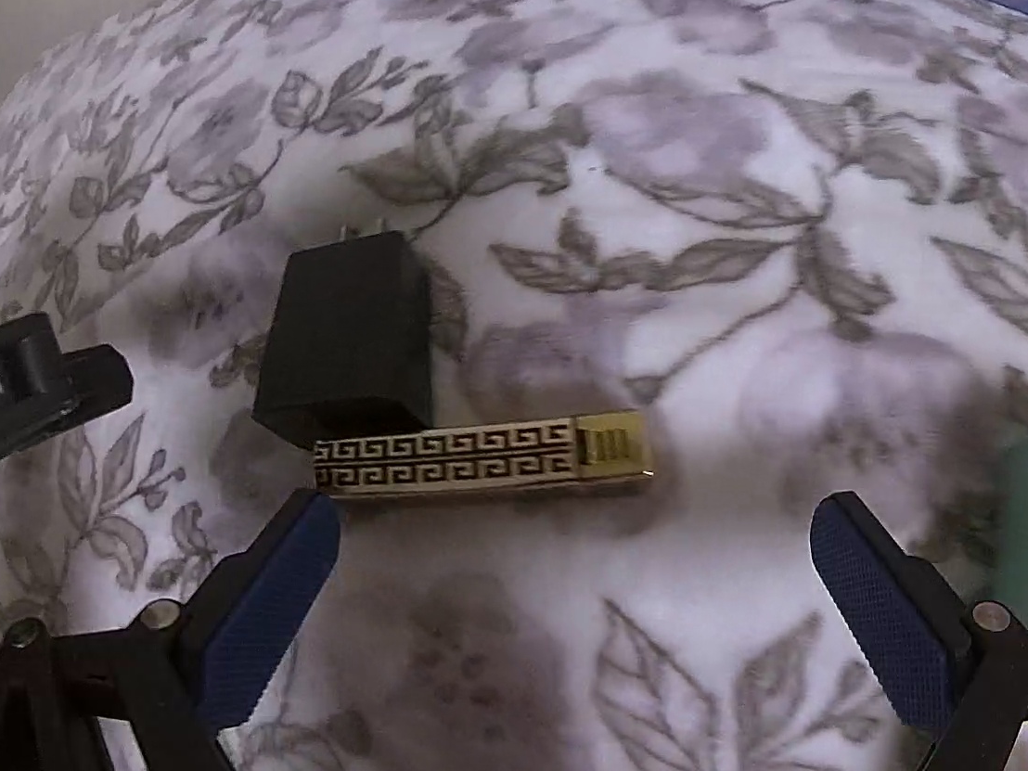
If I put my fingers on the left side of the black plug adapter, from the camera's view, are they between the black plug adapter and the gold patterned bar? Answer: no
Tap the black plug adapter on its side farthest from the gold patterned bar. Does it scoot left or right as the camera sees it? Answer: right
